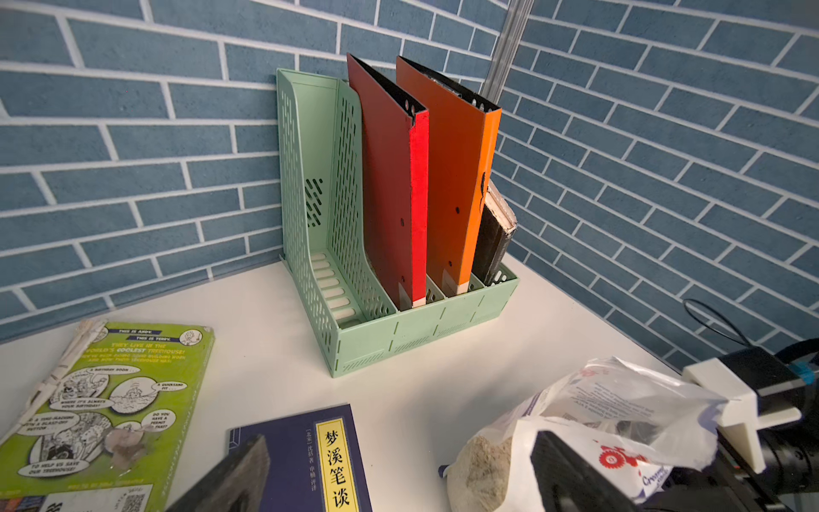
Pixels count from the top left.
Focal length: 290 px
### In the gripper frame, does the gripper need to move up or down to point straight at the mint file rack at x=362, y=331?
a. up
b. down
b

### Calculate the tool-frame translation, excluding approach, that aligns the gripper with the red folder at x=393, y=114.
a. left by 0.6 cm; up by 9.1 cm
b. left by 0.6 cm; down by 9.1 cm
a

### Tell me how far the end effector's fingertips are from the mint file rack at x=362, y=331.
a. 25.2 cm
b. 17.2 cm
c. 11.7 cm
a

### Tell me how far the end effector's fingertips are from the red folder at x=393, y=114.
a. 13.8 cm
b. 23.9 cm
b

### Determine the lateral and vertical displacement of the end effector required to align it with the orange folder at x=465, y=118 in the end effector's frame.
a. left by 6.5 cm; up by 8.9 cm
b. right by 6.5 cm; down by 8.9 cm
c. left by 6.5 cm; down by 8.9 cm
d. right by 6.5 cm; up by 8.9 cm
d

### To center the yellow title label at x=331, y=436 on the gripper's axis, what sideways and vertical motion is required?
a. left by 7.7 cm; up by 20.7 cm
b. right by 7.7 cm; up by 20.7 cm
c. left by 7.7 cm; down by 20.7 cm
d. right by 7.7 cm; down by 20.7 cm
c

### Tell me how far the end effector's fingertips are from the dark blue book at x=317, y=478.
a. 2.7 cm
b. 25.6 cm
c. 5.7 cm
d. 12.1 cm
b

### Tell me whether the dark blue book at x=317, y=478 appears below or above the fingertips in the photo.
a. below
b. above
a

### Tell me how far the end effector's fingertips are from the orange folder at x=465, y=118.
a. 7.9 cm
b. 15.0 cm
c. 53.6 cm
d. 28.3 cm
d

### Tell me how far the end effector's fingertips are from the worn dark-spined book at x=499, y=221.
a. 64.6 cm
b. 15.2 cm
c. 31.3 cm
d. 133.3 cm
c

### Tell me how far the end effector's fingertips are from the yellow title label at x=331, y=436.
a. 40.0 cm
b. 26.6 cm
b

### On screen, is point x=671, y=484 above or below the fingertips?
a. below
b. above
a

